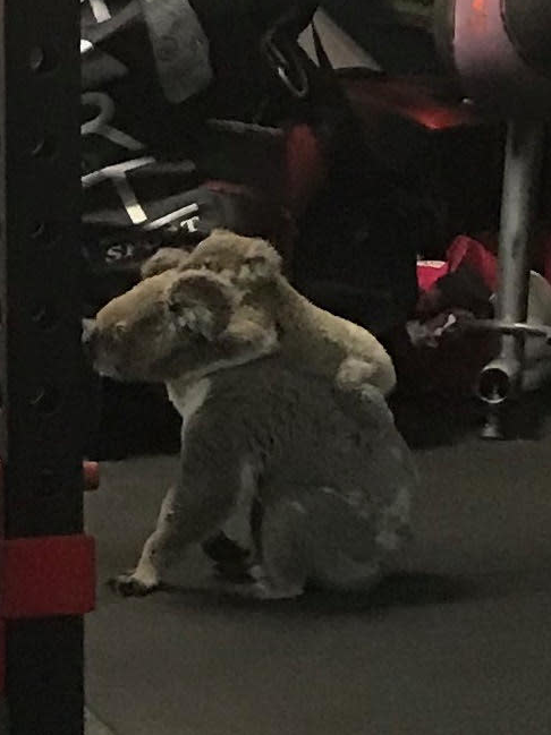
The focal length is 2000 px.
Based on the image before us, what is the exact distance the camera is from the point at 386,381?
2671 millimetres

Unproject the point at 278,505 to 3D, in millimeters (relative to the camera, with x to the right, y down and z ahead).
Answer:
(4, 179, 2595)

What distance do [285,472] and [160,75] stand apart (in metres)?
1.15

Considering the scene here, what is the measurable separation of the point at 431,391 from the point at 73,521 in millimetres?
2208

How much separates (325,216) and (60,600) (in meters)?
2.10

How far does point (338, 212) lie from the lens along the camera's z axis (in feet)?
12.5

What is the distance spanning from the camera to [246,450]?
8.49 ft

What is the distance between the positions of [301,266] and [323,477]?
1212 mm

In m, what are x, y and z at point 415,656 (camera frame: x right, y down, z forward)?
(0.17, 0.34, 2.38)

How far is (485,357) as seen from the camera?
389cm

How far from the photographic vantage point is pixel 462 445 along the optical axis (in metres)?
3.60

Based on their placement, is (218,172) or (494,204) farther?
(494,204)

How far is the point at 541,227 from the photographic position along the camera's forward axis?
430 cm

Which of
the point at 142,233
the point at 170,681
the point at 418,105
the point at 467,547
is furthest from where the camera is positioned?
the point at 418,105

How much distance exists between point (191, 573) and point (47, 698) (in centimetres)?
91

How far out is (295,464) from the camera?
2.60 meters

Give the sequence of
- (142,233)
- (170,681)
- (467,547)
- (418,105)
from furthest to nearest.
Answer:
1. (418,105)
2. (142,233)
3. (467,547)
4. (170,681)

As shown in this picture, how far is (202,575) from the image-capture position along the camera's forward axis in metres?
2.71

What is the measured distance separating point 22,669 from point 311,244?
207 centimetres

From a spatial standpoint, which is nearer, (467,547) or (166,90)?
(467,547)

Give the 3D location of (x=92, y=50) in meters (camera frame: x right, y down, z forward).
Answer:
(-0.32, -0.55, 3.51)

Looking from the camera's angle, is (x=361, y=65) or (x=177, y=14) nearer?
(x=177, y=14)

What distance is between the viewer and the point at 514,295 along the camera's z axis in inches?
148
